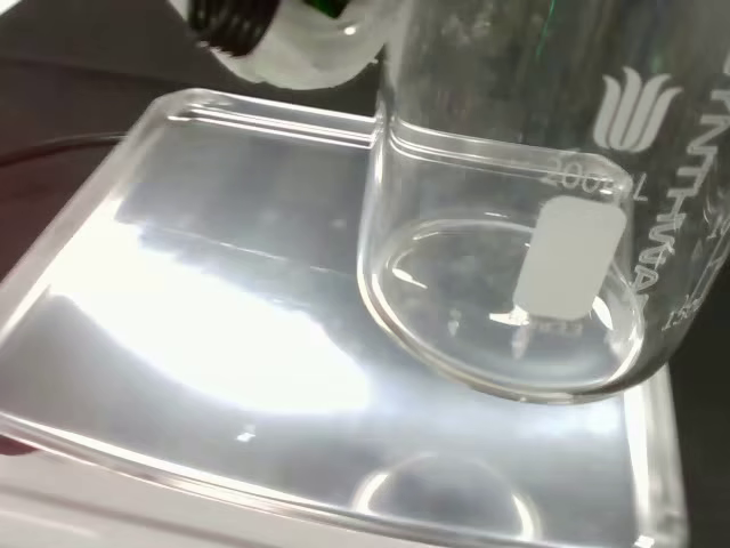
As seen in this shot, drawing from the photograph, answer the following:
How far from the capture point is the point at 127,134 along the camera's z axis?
0.377m

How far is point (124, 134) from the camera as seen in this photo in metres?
0.377

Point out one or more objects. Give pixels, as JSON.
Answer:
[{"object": "electronic balance", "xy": [205, 320]}, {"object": "clear glass beaker", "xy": [513, 217]}]
